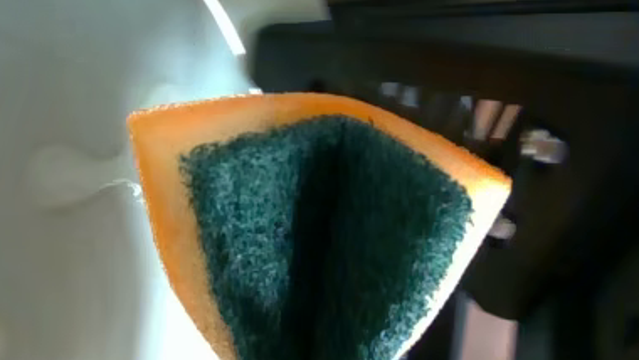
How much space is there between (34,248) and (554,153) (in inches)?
3.52

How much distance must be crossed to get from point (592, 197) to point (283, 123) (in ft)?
0.17

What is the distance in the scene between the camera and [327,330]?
71 millimetres

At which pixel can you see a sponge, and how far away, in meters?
[327, 259], 0.074 meters

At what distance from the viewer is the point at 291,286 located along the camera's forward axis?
7.2 centimetres

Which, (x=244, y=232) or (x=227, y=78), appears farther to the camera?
(x=227, y=78)

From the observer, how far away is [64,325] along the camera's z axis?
98 mm

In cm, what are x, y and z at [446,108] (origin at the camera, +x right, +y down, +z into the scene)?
(2.3, -1.3, 9.9)

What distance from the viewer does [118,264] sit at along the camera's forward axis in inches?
4.13

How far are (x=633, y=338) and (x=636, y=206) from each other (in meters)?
0.02

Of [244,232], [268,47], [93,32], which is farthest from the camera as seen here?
[268,47]

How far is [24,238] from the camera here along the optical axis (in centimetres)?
9.0

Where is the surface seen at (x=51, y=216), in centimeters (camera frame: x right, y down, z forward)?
(-4.6, 0.6, 9.3)

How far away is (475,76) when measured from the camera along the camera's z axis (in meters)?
0.09

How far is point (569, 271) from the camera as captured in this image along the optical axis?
0.10 m

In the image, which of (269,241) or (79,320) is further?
(79,320)

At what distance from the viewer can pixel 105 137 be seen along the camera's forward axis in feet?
0.32
